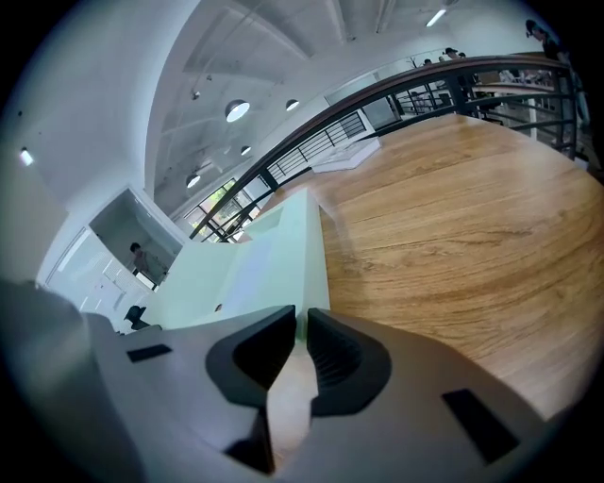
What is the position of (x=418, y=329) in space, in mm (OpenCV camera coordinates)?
(98, 77, 86)

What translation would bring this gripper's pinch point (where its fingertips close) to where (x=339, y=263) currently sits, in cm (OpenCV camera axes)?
(5.9, -1.7, 8.5)

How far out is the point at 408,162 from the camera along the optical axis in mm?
260

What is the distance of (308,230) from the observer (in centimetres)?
19.6

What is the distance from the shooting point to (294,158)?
246.85 inches

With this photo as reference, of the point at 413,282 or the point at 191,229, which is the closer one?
the point at 413,282

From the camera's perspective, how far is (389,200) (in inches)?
8.62

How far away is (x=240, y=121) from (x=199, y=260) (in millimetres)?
6749

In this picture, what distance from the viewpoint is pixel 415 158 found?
253mm

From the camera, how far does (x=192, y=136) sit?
3.225 m

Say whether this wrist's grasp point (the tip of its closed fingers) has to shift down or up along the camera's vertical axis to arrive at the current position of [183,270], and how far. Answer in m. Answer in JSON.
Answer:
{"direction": "down", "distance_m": 0.034}

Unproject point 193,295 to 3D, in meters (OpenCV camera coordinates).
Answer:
(-0.271, 0.146, 0.292)

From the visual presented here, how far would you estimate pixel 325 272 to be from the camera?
0.178 metres

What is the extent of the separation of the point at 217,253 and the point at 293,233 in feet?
1.067

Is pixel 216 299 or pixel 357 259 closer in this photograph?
pixel 357 259

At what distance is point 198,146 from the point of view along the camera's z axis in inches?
152.80

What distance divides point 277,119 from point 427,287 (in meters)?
7.210

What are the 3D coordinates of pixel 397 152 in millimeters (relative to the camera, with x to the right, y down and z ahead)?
(272, -243, 323)

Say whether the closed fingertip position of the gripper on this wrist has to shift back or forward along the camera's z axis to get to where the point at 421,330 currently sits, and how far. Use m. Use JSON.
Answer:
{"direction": "back", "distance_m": 0.022}

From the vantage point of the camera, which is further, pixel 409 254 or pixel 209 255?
pixel 209 255

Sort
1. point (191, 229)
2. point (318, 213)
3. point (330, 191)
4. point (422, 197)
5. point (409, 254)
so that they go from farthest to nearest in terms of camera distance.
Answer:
point (191, 229) → point (330, 191) → point (318, 213) → point (422, 197) → point (409, 254)

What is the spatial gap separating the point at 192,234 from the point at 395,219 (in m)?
2.789

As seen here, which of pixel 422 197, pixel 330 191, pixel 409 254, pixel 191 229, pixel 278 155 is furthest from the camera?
pixel 191 229

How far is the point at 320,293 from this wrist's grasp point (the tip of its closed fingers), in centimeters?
4.6

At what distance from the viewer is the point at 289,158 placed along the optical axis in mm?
6218

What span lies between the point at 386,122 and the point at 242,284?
7177mm

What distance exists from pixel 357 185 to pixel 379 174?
0.202 ft
